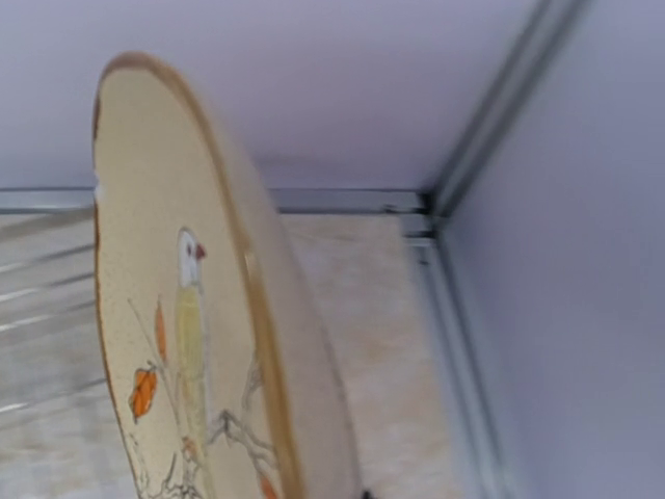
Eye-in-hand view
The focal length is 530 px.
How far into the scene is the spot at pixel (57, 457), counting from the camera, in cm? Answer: The camera is 32.7 cm from the spot at pixel (57, 457).
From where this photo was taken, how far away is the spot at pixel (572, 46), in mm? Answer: Roughly 377 mm from the viewpoint.
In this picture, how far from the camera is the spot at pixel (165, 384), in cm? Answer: I'd estimate 18.1 cm.
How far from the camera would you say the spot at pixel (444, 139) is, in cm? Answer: Looks like 50.2 cm.
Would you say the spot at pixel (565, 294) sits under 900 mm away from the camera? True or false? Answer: true
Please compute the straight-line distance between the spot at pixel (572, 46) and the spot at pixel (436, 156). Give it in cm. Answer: Best guess: 17.9 cm.
